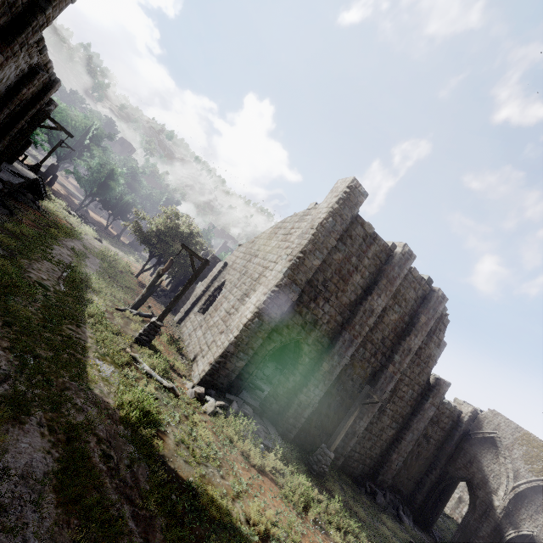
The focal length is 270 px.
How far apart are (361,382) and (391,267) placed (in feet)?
22.9

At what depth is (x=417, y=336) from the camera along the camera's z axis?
16766 mm

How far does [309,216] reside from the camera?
1519cm

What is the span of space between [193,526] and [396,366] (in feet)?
47.1

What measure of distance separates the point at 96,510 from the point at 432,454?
76.2 ft

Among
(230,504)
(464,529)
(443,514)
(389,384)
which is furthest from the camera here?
(443,514)

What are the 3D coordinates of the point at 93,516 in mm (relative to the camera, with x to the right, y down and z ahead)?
(-2836, 3906, 4332)

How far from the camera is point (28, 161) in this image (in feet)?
153

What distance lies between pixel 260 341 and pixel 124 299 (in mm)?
9795

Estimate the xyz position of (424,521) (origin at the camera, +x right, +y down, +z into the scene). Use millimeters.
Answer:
(10964, 17889, 19438)

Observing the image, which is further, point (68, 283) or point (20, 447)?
point (68, 283)

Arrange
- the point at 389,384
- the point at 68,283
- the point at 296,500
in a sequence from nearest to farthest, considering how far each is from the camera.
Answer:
the point at 296,500 < the point at 68,283 < the point at 389,384

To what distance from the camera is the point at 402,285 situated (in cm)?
1616

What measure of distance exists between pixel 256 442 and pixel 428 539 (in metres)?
16.3

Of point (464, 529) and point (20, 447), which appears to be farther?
point (464, 529)

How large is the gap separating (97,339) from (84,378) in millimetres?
2622

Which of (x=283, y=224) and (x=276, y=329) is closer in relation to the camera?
(x=276, y=329)

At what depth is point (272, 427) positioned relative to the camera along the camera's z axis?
13.5 metres

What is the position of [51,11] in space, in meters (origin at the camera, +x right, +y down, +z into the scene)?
(-7.63, -9.02, 9.41)

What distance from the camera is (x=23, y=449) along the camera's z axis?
4.58 metres

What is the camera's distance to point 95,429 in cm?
600

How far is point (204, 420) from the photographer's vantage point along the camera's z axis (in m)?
9.77

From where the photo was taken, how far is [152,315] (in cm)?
1659
